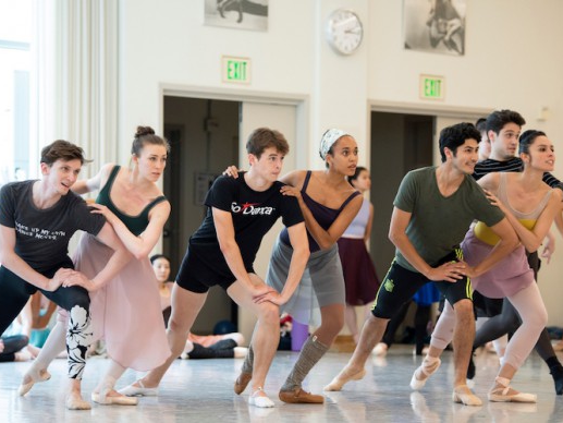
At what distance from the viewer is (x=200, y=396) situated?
9220 millimetres

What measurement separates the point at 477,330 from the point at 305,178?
1.95m

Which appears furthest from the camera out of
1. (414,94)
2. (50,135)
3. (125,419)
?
(414,94)

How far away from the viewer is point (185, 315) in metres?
8.57

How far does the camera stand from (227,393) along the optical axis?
31.1 ft

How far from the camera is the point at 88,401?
8.56 meters

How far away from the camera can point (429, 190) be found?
338 inches

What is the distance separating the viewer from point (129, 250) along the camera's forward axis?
27.1ft

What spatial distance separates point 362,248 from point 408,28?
2.47 meters

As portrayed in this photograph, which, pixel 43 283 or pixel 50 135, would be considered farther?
pixel 50 135

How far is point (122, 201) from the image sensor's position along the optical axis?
850 cm

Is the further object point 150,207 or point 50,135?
point 50,135

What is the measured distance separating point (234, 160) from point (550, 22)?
3972 mm

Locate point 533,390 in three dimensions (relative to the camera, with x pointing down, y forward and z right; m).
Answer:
(1.07, 10.04, 1.50)

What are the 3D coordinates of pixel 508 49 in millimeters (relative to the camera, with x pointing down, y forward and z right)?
(-1687, 17527, 2363)

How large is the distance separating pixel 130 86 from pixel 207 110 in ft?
16.8

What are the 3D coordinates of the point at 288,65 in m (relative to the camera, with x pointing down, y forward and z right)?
(-1.34, 15.51, 0.06)

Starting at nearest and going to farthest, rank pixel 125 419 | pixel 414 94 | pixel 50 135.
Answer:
pixel 125 419
pixel 50 135
pixel 414 94

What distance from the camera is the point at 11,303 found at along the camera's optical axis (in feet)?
26.9

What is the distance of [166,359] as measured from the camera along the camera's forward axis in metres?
8.58

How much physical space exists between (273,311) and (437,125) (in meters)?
9.22

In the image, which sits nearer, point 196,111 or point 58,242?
point 58,242

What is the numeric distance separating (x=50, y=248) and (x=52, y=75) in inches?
235
